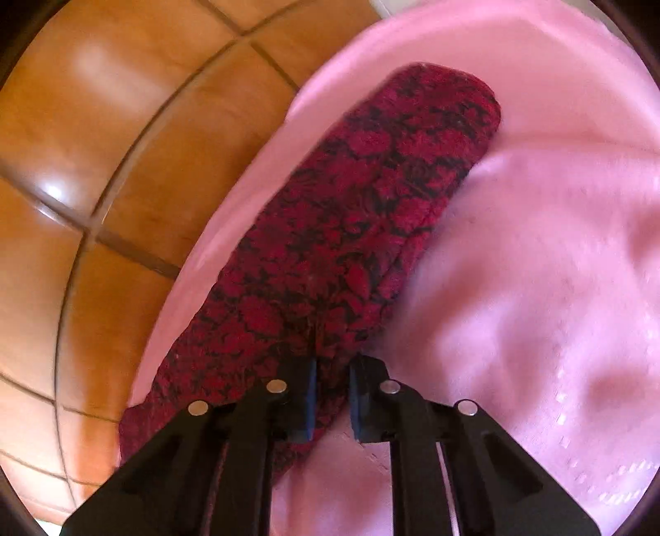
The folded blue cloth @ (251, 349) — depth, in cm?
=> Can't see any folded blue cloth.
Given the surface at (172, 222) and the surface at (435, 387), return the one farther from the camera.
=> The surface at (172, 222).
